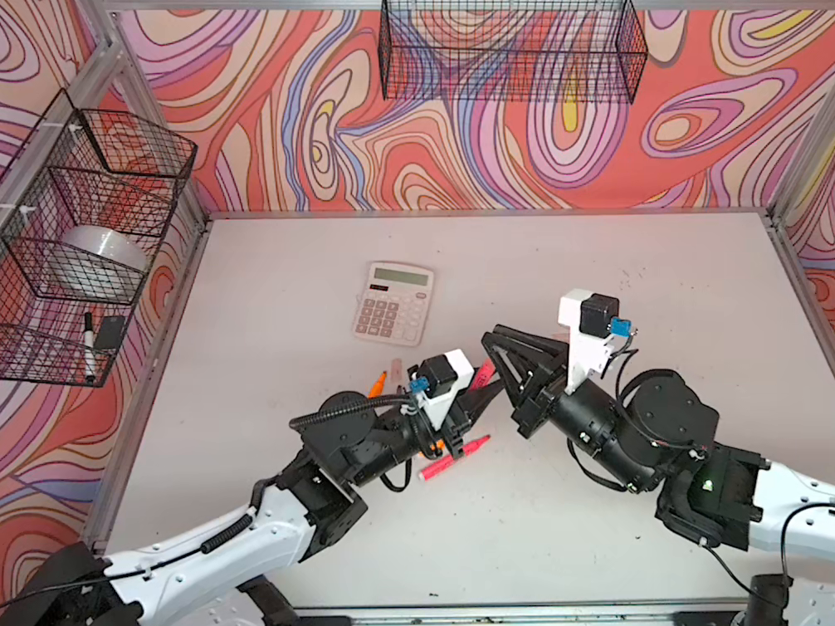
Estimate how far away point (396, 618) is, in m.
0.774
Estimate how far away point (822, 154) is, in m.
1.155
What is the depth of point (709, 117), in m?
1.135
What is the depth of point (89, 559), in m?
0.445
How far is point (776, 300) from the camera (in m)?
1.125
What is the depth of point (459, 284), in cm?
111.9
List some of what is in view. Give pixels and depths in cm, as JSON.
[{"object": "silver tape roll", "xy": [129, 249], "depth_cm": 74.7}]
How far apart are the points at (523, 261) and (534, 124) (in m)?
0.258
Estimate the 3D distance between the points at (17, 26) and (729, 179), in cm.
121.2
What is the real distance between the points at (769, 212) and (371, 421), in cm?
105.3
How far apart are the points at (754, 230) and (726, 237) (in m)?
0.062
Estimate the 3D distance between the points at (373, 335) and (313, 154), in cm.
38.3
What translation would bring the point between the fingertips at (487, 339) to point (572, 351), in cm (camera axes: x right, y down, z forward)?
7.3, 0.2, -8.6
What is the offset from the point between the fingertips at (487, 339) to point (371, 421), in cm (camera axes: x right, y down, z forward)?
-11.3, 7.2, -5.9
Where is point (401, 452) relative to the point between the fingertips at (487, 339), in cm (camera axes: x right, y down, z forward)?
-9.1, 12.0, 0.5
